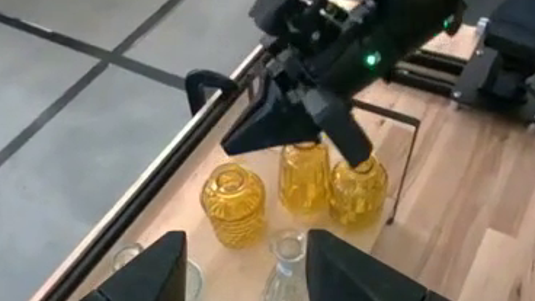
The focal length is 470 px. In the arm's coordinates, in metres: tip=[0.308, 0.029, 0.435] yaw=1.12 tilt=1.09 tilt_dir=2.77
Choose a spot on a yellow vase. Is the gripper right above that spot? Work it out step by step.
Yellow vase: pixel (233, 188)
Going straight down, the gripper lands: below the picture
Gap right in the picture ≈ -0.034 m
Gap up in the picture ≈ 0.269 m
Picture right, in the arm's axes = (cos(yaw), sin(yaw)) = (cos(1.12), sin(1.12)) = (0.436, 0.900)
Picture up, in the arm's axes = (-sin(yaw), cos(yaw)) = (-0.900, 0.436)
Move = gap right × picture right + gap up × picture up = -0.034 × (0.436, 0.900) + 0.269 × (-0.900, 0.436) = (-0.257, 0.087) m
Goal = tip + move = (0.308, 0.029) + (-0.257, 0.087) = (0.051, 0.116) m
Distance to move = √((-0.257)² + 0.087²) = 0.271 m
Lined up (within 0.02 m)? 0.271 ≥ 0.02, so no
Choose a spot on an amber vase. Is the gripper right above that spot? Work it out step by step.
Amber vase: pixel (301, 181)
Going straight down, the gripper lands: below the picture
Gap right in the picture ≈ 0.043 m
Gap up in the picture ≈ 0.291 m
Picture right, in the arm's axes = (cos(yaw), sin(yaw)) = (cos(1.12), sin(1.12)) = (0.436, 0.900)
Picture up, in the arm's axes = (-sin(yaw), cos(yaw)) = (-0.900, 0.436)
Move = gap right × picture right + gap up × picture up = 0.043 × (0.436, 0.900) + 0.291 × (-0.900, 0.436) = (-0.243, 0.166) m
Goal = tip + move = (0.308, 0.029) + (-0.243, 0.166) = (0.065, 0.195) m
Distance to move = √((-0.243)² + 0.166²) = 0.294 m
Lined up (within 0.02 m)? 0.294 ≥ 0.02, so no
